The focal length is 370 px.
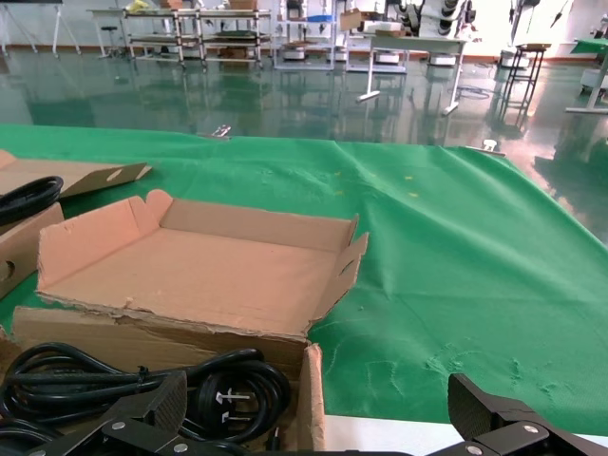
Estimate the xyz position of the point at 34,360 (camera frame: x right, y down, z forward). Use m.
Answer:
(-0.198, 0.095, 0.268)

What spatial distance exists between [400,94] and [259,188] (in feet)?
12.064

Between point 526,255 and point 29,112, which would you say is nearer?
point 526,255

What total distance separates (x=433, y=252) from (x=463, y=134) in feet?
9.483

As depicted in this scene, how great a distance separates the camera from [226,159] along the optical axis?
63.6cm

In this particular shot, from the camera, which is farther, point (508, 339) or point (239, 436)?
point (508, 339)

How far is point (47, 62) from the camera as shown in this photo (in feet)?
16.223

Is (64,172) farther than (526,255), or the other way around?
(64,172)

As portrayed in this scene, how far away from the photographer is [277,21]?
15.150 feet

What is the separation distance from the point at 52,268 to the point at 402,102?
3.748m

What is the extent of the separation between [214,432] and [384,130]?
3015 millimetres

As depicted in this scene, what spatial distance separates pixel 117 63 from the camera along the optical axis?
16.285 feet

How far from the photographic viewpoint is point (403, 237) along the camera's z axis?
441 millimetres

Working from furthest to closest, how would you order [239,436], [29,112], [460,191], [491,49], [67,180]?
[491,49] > [29,112] > [460,191] > [67,180] > [239,436]

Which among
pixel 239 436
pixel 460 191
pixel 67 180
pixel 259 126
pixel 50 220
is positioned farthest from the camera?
pixel 259 126

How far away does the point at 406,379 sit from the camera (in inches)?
10.97

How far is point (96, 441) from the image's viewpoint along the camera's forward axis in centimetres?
9.7

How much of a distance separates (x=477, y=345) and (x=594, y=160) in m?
3.013

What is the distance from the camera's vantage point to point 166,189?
54.2 cm

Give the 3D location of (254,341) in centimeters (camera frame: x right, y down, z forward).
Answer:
(-3.6, 7.8, 25.9)

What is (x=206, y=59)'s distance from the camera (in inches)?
188.19

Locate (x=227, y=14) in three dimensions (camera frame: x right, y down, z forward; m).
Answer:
(-0.956, -2.624, 4.502)

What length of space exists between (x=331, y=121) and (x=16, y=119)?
273.5 centimetres
